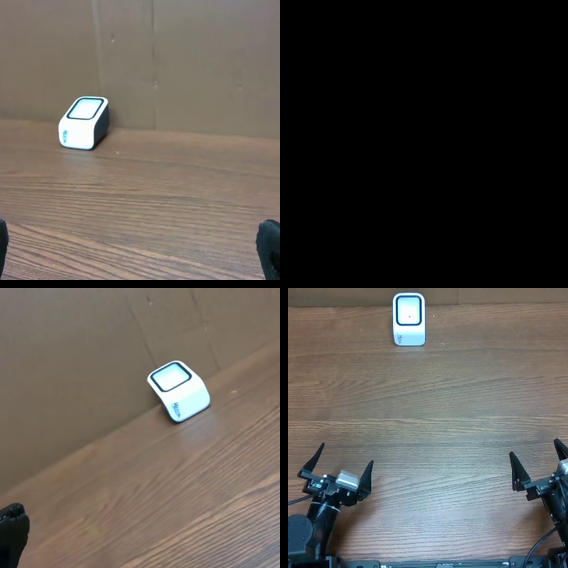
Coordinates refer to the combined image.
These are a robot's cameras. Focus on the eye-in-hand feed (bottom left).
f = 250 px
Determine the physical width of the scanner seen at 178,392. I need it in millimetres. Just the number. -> 91
